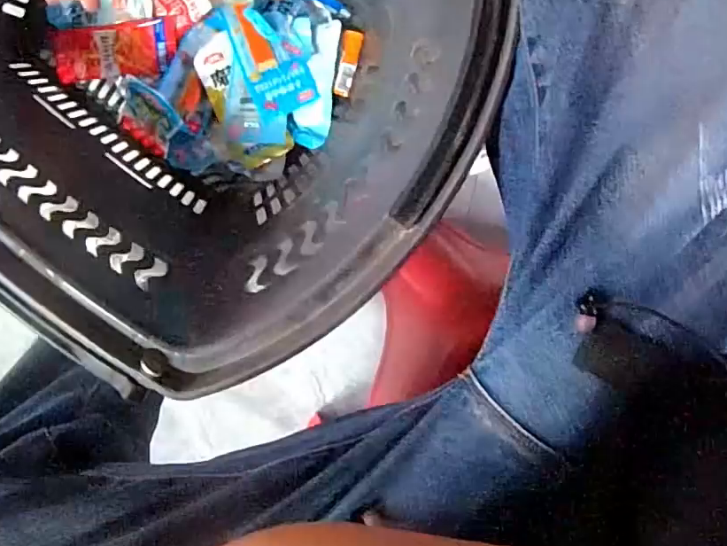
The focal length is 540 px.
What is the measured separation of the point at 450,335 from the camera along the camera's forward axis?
0.462 meters

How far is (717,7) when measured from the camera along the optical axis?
0.190 metres

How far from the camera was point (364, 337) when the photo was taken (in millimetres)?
800

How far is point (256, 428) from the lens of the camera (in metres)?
0.791

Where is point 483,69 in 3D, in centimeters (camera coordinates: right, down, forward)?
(6.9, -11.8, 29.4)

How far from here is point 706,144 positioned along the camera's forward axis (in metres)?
0.227

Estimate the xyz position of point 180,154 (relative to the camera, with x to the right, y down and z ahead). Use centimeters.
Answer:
(-20.8, -12.9, 57.7)

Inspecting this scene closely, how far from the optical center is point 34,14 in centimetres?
49.2

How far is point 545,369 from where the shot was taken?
0.284 meters

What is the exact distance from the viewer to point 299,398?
0.791m

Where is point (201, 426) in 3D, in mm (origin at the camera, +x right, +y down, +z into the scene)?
(-246, 235, 776)

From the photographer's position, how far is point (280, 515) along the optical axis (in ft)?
0.896
